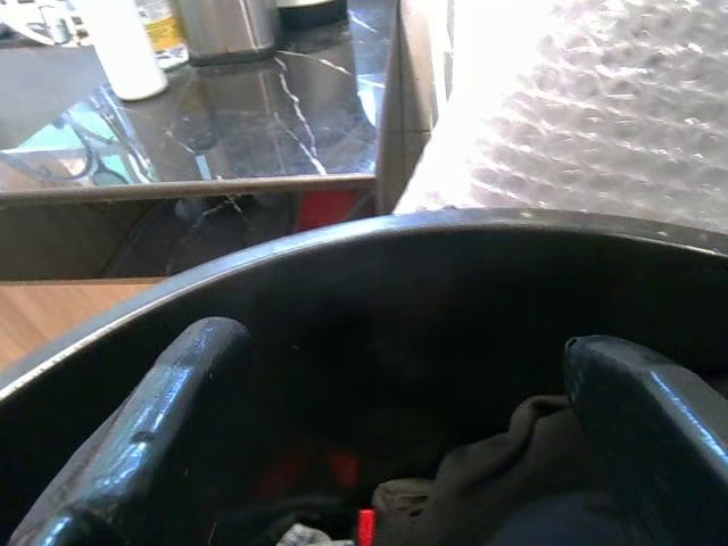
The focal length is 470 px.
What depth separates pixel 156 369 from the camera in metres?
0.073

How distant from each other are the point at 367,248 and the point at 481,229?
0.034 m

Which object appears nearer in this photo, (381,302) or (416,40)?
(381,302)

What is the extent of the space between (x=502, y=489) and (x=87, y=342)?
14.1cm

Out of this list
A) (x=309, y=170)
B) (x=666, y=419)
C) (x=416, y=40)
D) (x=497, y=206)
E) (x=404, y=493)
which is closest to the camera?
(x=666, y=419)

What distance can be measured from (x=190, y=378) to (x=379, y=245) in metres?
0.079

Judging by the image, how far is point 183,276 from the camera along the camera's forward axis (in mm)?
135

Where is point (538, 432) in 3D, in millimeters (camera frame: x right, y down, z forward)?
(61, 58, 165)

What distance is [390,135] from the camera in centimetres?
39.9

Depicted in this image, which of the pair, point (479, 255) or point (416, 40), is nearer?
point (479, 255)

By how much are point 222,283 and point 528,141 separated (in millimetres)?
100

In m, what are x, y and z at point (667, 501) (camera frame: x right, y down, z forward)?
(0.044, 0.034, 0.068)

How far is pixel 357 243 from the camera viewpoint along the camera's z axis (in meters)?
0.140

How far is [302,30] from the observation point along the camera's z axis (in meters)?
0.622

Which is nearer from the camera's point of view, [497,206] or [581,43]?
[581,43]

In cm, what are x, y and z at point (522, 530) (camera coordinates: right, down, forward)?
(4.9, 8.1, 14.4)

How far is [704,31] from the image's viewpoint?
107 mm

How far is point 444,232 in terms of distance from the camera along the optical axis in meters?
0.136

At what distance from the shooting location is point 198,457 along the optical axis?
0.070m

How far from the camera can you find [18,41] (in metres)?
0.726

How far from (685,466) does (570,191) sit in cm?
9.2

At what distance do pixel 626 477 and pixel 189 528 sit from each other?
7.1 cm

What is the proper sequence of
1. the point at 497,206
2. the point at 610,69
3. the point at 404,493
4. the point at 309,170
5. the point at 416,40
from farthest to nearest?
the point at 416,40 > the point at 309,170 > the point at 404,493 > the point at 497,206 > the point at 610,69
